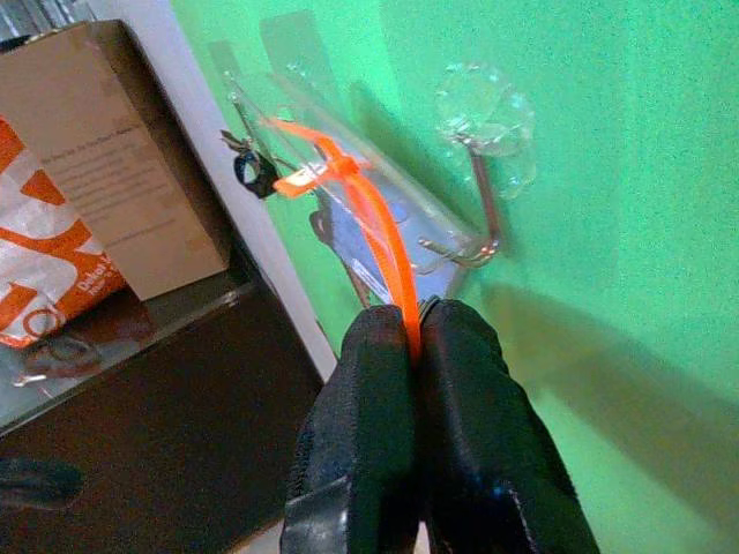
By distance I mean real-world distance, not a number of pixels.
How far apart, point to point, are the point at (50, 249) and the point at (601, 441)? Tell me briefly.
It's about 35.5 inches.
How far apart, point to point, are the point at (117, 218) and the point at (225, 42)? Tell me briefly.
It's about 24.9 inches.
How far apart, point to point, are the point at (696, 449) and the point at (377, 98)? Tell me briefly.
It's about 4.1 inches.
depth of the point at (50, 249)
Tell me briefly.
About 30.9 inches from the camera.
